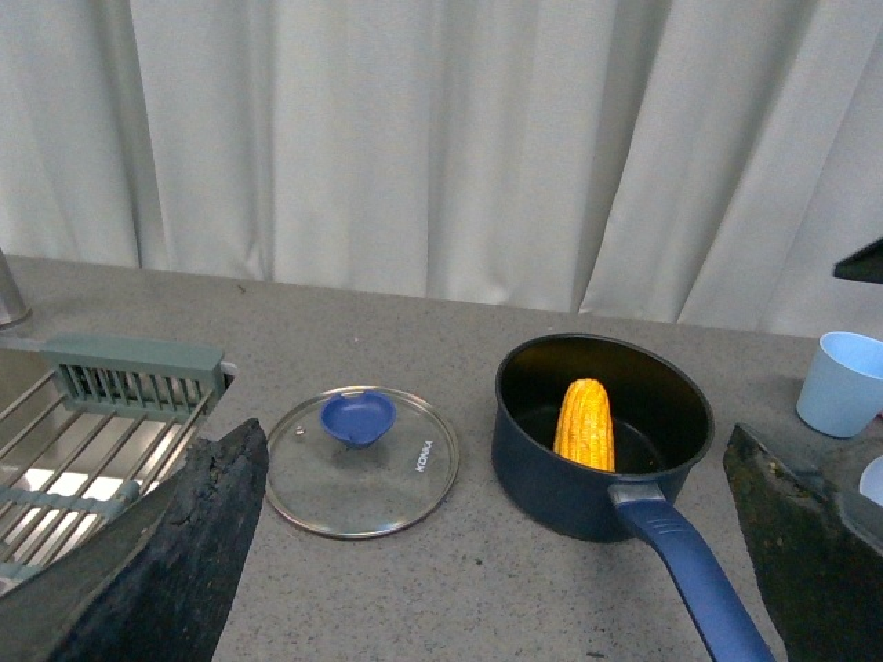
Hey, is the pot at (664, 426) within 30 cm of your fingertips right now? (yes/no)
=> no
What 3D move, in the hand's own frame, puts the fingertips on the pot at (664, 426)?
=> right: 18.9 cm, down: 24.3 cm, forward: 30.4 cm
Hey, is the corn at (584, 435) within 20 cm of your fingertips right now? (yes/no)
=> no
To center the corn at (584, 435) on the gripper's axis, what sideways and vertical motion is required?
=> right: 10.1 cm, down: 21.0 cm
